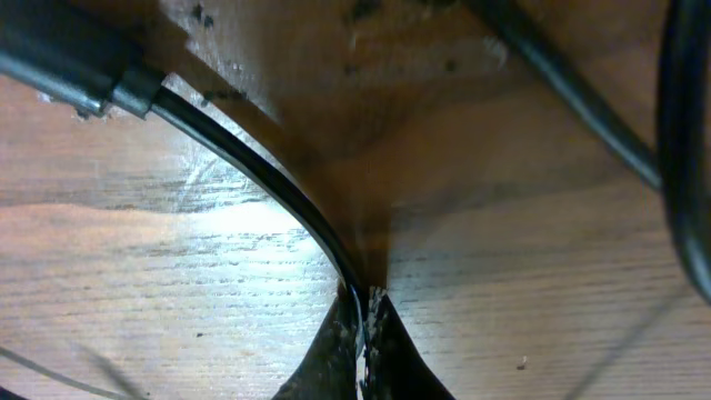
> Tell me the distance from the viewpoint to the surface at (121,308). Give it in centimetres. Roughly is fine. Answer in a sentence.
The distance between the lens and the surface at (121,308) is 10cm.
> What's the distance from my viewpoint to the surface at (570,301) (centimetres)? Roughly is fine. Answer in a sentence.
From the viewpoint of this photo, the surface at (570,301) is 9cm away.
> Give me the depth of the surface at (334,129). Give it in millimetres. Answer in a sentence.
In this image, the depth of the surface at (334,129) is roughly 68mm.
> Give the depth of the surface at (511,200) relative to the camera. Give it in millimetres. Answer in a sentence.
In this image, the depth of the surface at (511,200) is roughly 77mm.
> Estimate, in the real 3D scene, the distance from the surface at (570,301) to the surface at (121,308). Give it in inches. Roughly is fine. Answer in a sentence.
The surface at (121,308) lies at a distance from the surface at (570,301) of about 5in.
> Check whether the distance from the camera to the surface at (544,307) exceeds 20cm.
Nope
